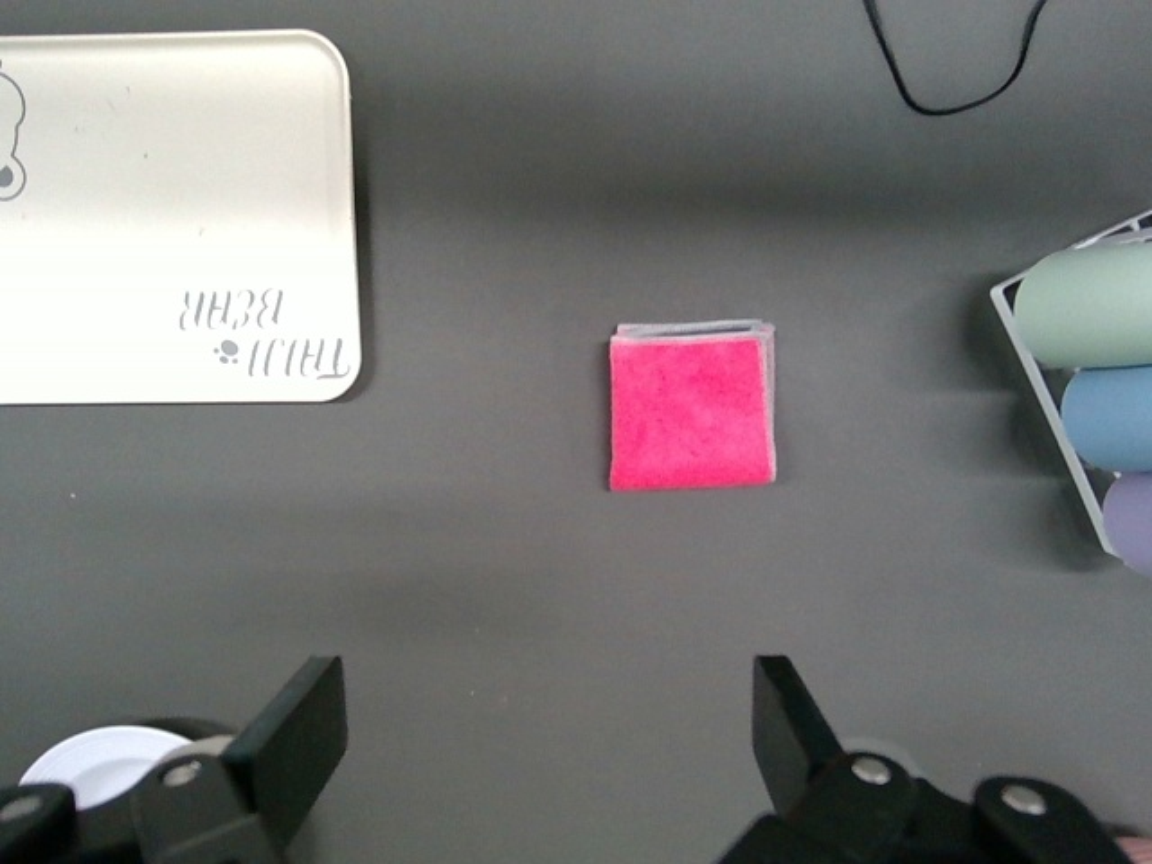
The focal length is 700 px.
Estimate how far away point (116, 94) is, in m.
0.515
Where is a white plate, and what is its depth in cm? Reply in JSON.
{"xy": [177, 215], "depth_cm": 52.4}
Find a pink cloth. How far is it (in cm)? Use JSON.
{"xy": [690, 382], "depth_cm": 50.5}
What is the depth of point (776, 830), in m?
0.086
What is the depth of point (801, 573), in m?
0.536
